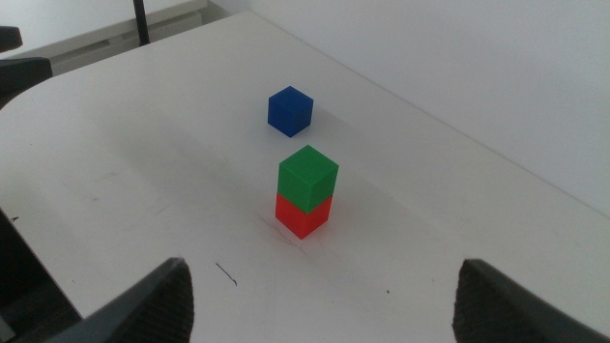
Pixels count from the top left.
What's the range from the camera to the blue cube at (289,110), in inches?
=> around 25.6 in
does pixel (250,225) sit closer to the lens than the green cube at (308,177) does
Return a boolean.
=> false
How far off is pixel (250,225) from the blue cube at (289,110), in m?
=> around 0.186 m
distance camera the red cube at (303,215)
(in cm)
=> around 53.3 cm
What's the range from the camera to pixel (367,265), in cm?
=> around 54.8 cm
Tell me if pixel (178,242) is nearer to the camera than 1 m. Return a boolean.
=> true
